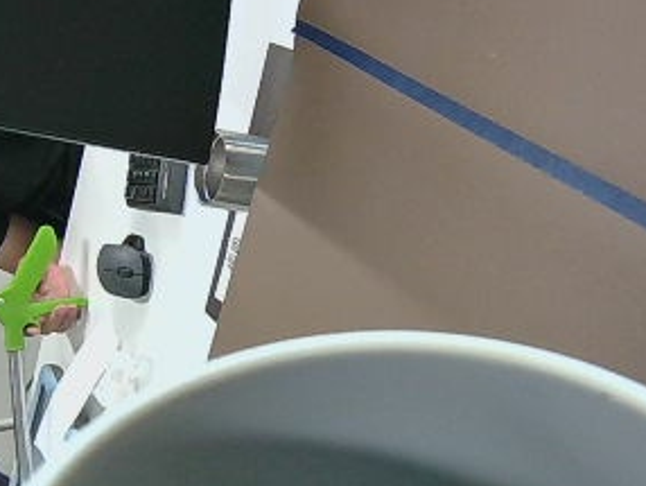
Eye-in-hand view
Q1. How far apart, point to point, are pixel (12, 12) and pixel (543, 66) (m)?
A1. 0.340 m

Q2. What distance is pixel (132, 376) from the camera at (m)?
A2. 1.138 m

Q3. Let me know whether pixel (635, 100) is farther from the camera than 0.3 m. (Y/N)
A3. Y

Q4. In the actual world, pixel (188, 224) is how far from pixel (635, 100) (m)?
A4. 0.682 m

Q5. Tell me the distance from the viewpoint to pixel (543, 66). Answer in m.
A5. 0.503 m

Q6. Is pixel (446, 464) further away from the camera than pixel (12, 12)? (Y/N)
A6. N

